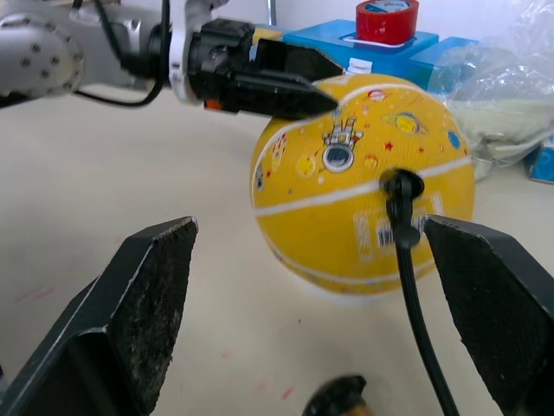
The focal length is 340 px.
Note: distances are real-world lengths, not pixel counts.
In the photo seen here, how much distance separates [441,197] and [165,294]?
20.2 centimetres

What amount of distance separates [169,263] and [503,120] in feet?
1.452

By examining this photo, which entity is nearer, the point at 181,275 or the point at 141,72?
the point at 181,275

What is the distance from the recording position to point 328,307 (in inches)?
11.43

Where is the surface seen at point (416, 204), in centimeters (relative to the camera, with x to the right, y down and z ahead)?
(9.1, 0.0, 21.9)

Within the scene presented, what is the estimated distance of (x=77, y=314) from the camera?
5.8 centimetres

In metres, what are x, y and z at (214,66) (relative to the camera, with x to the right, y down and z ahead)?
(-0.039, -0.087, 0.213)

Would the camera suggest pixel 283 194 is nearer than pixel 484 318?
No

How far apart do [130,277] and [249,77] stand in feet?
0.582

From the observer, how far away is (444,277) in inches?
3.57

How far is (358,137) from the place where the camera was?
216 mm

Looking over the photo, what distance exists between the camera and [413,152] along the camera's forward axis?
215 mm

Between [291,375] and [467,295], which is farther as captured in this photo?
[291,375]

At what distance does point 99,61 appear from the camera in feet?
0.801

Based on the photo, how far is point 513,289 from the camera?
6.4 cm

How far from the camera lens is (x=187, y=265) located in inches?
3.68

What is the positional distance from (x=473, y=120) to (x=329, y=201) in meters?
0.300
